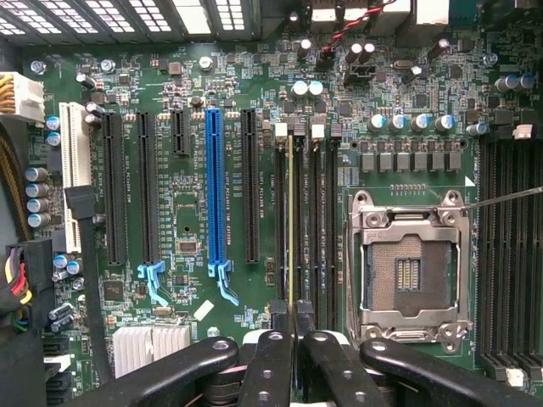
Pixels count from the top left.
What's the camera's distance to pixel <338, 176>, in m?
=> 0.205
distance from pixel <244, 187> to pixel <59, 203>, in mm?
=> 116
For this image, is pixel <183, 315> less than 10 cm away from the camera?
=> No
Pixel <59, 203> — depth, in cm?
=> 20.6
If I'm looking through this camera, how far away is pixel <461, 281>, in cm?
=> 20.7
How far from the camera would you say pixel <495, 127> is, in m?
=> 0.202
